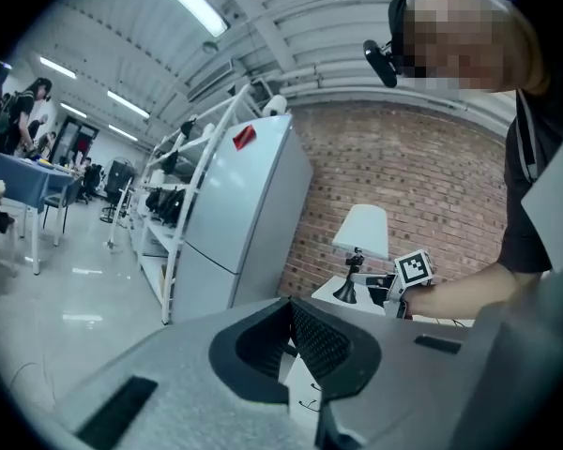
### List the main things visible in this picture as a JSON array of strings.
["gripper jaws", "table lamp", "refrigerator", "red decoration", "brick wall", "white shelves", "ceiling lights", "people", "table", "black-and-white square marker"]

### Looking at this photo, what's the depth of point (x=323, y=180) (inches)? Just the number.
44.8

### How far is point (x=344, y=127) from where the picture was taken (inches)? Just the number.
44.9

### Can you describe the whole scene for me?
A wide fisheye view from a gripper shows a bright indoor workspace with a shiny floor, white ceiling and a brick wall. A person on the right is reaching toward a small table lamp, next to a tall pale fridge with a red decoration. On the left there are shelves, and other people are around tables further back.

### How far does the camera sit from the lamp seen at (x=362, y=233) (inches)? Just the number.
17.0

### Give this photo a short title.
Gripper's view of a busy workspace

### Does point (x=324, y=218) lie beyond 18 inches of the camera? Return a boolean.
True

